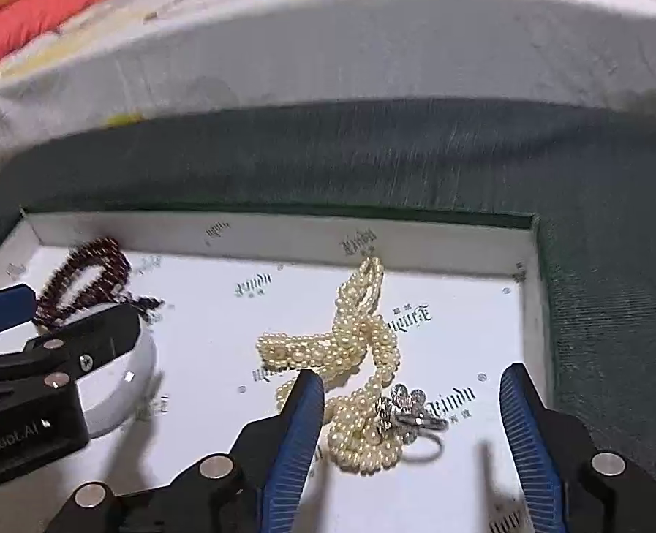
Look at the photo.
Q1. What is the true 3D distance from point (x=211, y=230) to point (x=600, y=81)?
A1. 30.7 cm

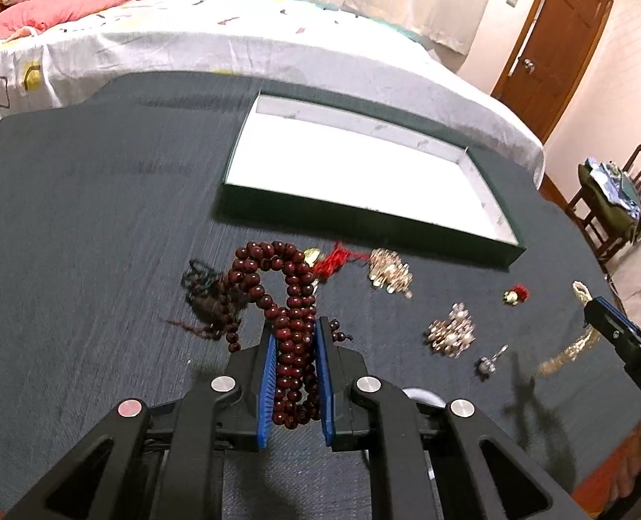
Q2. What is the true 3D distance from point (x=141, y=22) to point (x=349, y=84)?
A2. 54.7 cm

